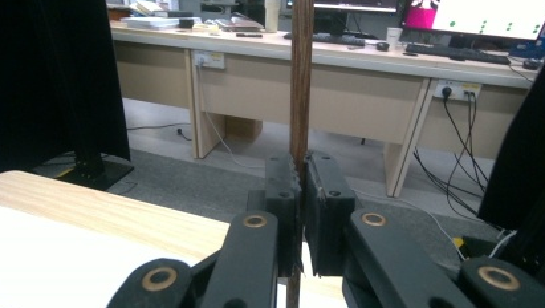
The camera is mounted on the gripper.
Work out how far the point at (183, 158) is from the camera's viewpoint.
Estimated at 1866 mm.
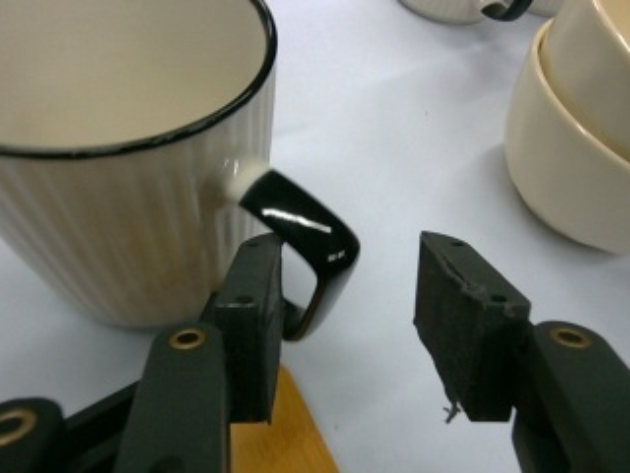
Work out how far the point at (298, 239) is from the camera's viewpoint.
Estimated at 91 mm.
